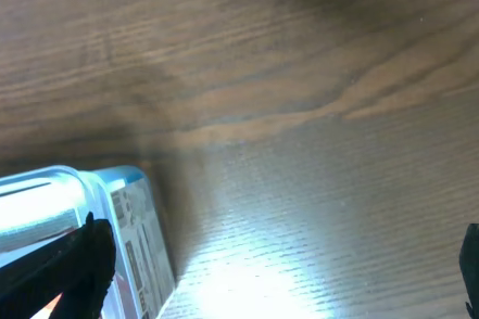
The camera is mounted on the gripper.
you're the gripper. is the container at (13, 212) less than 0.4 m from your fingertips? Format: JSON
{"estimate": true}
